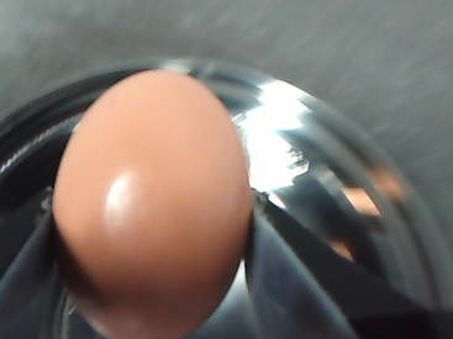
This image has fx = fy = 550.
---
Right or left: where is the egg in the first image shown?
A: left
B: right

A

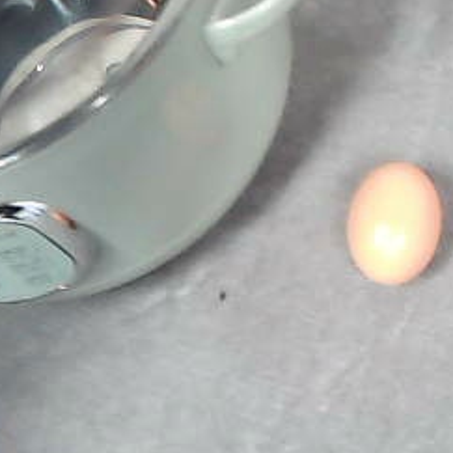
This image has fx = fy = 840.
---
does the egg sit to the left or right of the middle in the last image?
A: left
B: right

B

